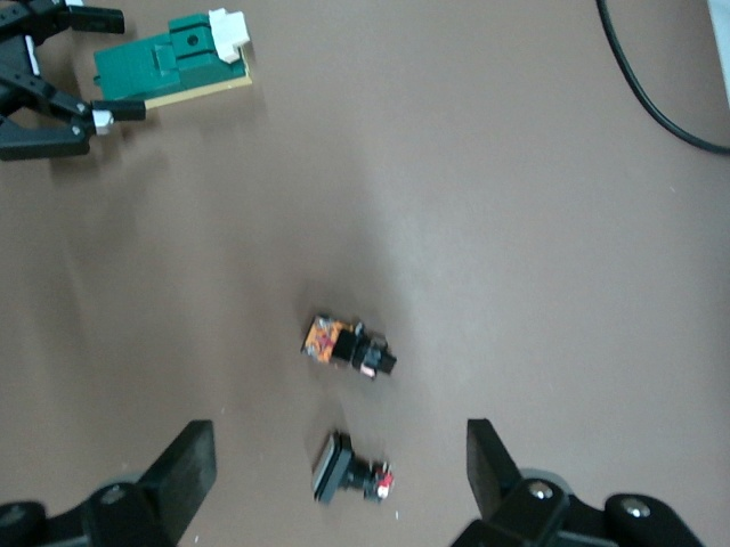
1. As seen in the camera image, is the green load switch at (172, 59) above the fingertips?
Yes
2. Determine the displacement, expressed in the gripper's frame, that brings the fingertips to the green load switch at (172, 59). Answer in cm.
Left: 15 cm; up: 21 cm; forward: 22 cm
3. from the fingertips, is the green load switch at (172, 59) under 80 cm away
Yes
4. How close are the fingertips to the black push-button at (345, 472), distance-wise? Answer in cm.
23 cm
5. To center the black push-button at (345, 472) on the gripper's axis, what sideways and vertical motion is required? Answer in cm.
Left: 1 cm; down: 13 cm
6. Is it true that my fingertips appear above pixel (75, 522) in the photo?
Yes
